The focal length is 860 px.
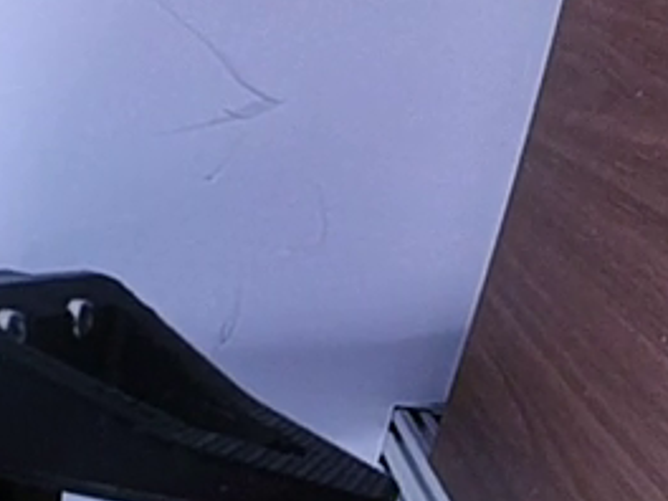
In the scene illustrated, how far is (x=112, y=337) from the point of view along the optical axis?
151 mm

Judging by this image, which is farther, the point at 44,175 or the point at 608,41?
the point at 44,175

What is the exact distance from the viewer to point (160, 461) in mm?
111

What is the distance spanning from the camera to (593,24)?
448 mm

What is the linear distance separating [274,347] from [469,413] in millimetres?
151

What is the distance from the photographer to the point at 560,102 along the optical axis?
1.554ft

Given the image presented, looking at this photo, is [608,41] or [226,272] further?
[226,272]

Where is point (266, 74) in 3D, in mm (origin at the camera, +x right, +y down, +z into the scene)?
(-40, -109, 527)

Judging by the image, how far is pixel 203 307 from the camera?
1.899 ft

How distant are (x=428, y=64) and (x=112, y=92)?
19.7cm

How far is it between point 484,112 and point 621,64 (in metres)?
0.147

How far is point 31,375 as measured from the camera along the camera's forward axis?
11.1 centimetres

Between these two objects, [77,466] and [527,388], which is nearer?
[77,466]

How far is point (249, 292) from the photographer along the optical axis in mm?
581

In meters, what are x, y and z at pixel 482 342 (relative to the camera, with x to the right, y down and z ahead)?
(0.092, 0.056, 0.528)

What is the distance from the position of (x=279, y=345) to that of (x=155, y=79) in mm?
205

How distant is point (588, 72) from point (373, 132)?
15.3 cm

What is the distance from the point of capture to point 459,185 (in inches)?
22.69

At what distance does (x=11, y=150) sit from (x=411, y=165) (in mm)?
257

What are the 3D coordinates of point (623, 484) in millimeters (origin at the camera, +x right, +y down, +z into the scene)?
(134, 103, 368)

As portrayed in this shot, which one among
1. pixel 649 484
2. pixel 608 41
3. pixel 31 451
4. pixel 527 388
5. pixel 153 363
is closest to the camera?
pixel 31 451

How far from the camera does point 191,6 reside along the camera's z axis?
502mm

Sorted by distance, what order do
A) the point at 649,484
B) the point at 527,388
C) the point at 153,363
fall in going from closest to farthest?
1. the point at 153,363
2. the point at 649,484
3. the point at 527,388
